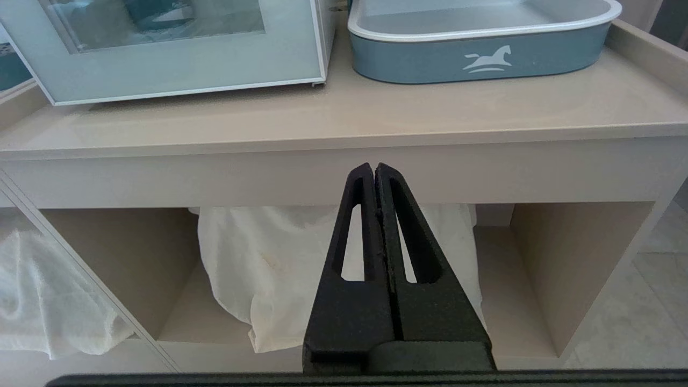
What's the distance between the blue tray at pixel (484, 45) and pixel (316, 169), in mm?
244 mm
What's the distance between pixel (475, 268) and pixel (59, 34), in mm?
730 mm
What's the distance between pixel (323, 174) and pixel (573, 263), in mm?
487 mm
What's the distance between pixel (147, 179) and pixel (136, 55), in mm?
154 mm
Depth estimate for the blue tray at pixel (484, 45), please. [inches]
16.0 in
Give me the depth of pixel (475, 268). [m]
0.674 m
